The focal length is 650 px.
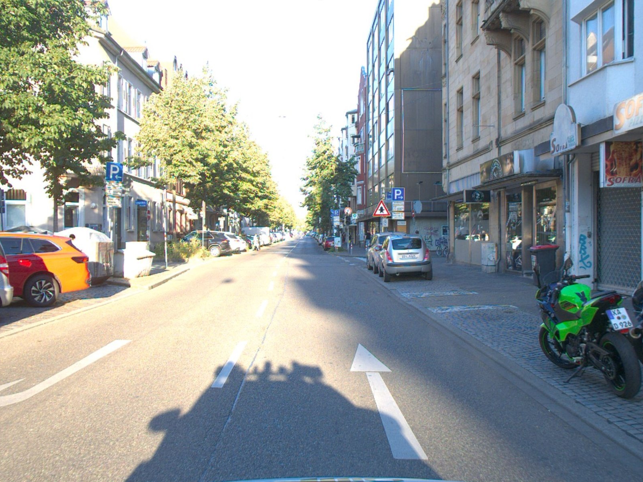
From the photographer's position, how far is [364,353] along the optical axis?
8800 mm

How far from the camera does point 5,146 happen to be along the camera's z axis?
16.1 m

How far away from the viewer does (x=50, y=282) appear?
13547 millimetres

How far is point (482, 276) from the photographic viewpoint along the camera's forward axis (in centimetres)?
2204

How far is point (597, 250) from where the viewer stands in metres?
16.8

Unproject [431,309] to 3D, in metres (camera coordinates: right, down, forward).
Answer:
(2.32, 1.40, 13.81)

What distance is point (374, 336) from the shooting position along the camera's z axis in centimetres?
1025

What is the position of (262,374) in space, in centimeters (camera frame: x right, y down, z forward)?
(-67, 144, 731)

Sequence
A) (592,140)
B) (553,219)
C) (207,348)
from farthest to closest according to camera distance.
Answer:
1. (553,219)
2. (592,140)
3. (207,348)

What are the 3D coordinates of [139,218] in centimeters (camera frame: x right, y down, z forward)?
(-1479, -175, 5258)

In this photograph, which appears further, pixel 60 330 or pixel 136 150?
pixel 136 150

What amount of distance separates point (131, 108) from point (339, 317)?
3914cm

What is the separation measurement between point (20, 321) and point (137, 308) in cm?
293

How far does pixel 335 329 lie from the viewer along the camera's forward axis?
11.0m

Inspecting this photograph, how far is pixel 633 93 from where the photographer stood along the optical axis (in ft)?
44.7

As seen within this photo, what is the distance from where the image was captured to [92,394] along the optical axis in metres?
6.33

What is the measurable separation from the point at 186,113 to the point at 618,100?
29860 millimetres

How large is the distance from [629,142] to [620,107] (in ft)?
4.58

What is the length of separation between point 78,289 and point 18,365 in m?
6.46

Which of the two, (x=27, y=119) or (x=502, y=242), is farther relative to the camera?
(x=502, y=242)

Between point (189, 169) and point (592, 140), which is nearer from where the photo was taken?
point (592, 140)

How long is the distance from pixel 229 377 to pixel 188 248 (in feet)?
106

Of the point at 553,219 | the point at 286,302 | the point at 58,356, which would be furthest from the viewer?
the point at 553,219
